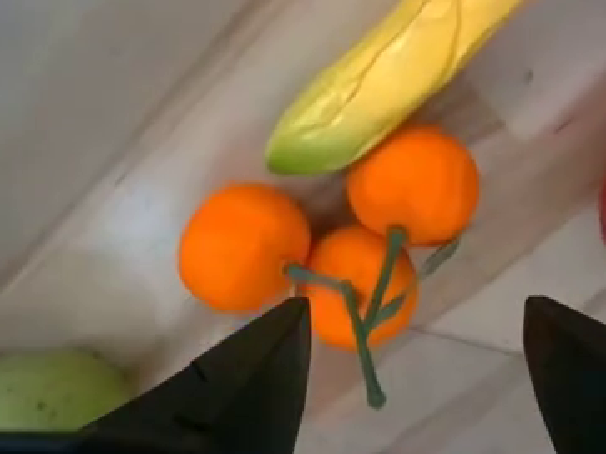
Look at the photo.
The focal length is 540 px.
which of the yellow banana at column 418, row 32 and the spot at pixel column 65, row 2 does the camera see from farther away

the spot at pixel column 65, row 2

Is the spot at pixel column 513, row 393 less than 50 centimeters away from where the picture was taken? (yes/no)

yes

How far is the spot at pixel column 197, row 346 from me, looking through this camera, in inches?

9.0 inches

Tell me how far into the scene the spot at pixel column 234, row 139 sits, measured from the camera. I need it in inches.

7.2 inches

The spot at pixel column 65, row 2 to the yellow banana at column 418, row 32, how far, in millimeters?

99 millimeters

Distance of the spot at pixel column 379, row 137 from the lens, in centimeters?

15.4 centimeters

